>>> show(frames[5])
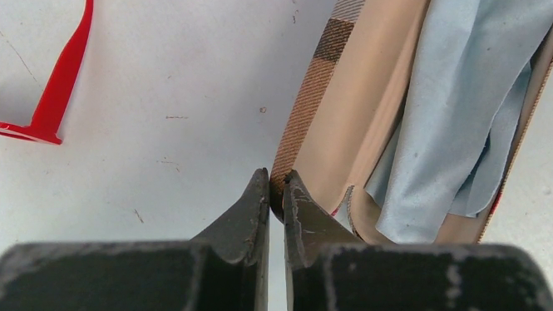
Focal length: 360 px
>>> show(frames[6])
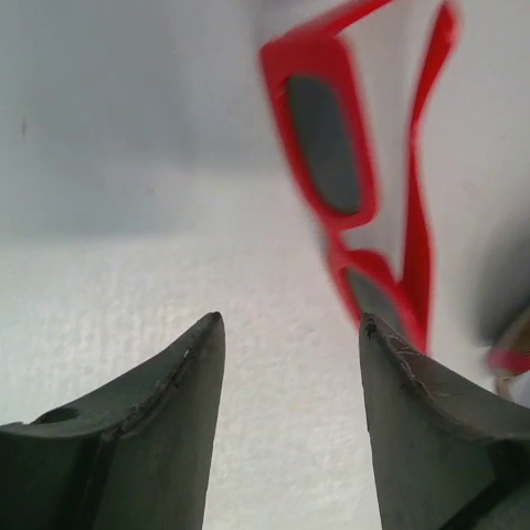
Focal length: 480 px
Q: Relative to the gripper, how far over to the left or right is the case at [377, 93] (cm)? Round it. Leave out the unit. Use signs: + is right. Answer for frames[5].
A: 5
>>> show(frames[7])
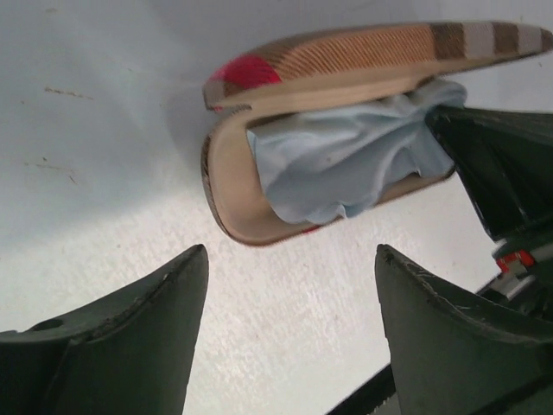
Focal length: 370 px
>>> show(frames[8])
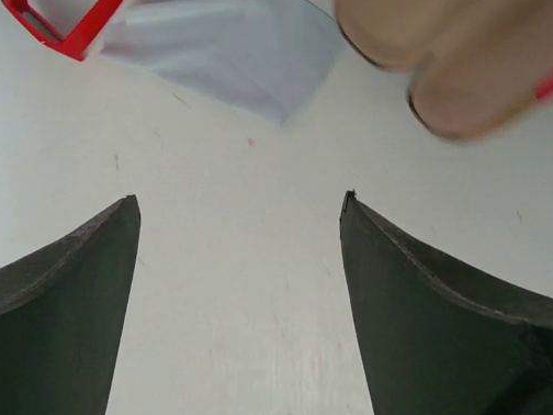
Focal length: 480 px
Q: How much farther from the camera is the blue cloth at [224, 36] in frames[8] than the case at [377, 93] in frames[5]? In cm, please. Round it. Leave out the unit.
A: 12
